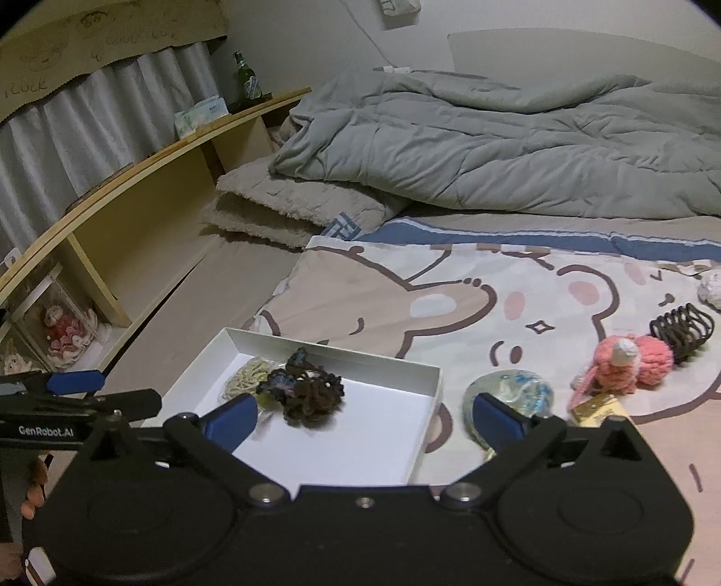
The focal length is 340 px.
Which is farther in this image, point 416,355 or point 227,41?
point 227,41

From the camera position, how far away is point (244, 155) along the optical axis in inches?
39.85

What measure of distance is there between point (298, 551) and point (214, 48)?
1679 millimetres

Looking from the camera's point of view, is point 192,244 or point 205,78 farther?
point 205,78

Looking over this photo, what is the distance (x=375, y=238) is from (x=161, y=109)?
95.2 centimetres

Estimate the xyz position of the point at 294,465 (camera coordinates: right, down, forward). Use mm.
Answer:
(-77, 160, 327)

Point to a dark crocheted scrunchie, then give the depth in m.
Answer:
[311,392], 0.336 m

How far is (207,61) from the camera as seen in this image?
3.113ft

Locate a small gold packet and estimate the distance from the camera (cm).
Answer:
[594, 408], 25.9 cm

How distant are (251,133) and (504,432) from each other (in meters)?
1.136

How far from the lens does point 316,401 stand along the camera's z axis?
33.4cm

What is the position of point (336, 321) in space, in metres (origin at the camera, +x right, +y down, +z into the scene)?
(-0.045, 0.009, 0.500)

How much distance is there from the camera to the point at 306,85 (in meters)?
1.081

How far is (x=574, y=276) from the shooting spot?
1.360ft

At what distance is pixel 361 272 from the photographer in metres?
0.554

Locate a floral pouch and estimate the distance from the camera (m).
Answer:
(514,392), 0.299 m

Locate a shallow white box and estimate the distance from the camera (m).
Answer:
(423, 376), 0.346 m

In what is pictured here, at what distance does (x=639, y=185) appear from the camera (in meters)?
0.479

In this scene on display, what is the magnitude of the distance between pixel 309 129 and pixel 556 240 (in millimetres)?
517

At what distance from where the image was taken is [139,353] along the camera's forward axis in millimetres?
571

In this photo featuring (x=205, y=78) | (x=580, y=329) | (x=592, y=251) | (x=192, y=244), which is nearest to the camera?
(x=580, y=329)
